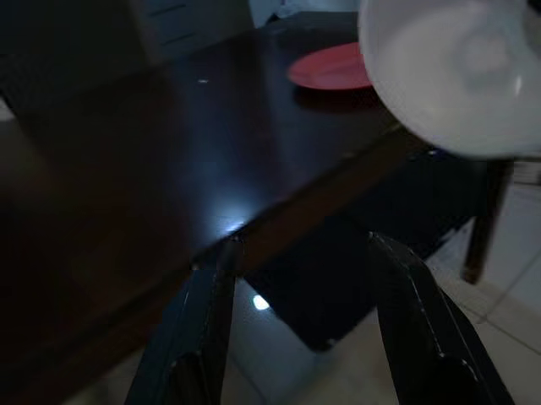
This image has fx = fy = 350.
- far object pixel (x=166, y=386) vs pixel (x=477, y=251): pixel (x=477, y=251)
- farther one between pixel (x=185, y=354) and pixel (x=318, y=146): pixel (x=318, y=146)
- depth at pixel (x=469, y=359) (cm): 6.5
